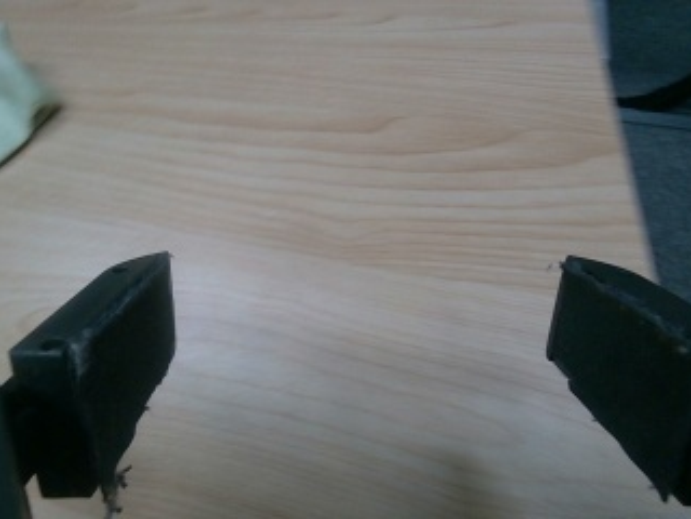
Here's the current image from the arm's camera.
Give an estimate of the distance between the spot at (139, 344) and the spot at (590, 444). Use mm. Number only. 115
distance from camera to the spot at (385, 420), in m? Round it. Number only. 0.13
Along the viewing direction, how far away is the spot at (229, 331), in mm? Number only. 146
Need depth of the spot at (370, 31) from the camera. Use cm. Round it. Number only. 26
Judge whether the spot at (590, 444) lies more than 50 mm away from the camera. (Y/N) Y
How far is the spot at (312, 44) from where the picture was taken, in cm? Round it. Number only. 26
